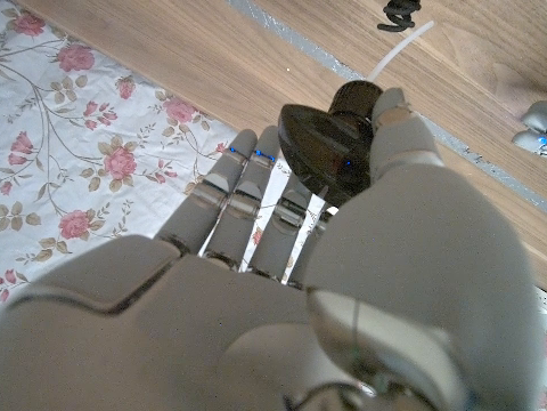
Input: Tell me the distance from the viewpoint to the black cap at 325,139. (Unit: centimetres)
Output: about 11.1 centimetres
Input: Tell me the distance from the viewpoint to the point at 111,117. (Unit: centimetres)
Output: about 51.8 centimetres
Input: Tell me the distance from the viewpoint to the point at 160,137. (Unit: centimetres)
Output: about 53.7 centimetres
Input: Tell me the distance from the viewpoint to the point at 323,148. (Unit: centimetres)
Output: about 11.0 centimetres
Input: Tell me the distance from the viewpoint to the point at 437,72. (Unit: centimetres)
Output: about 29.6 centimetres
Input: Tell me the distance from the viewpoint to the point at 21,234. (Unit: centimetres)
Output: about 44.1 centimetres
